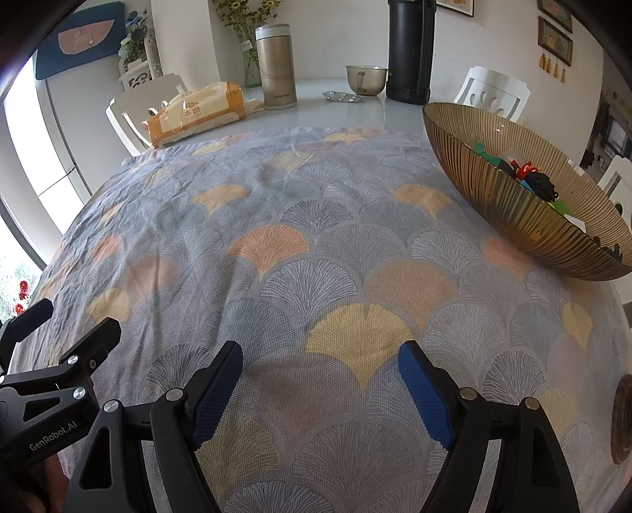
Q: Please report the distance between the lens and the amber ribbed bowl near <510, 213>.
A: 0.113 meters
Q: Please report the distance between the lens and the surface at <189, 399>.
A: 0.065 meters
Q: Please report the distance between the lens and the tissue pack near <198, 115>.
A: 0.325 meters
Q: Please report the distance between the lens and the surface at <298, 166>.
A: 0.230 meters
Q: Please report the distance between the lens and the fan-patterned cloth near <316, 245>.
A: 0.163 meters
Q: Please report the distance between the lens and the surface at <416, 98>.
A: 0.421 meters
